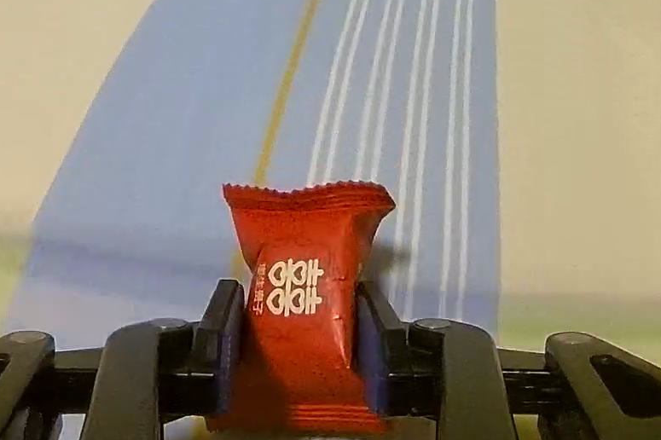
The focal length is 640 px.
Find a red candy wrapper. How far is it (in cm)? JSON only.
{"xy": [305, 245], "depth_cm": 13.7}
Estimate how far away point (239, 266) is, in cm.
18.1
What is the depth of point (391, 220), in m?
0.19
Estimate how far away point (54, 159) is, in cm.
21.2
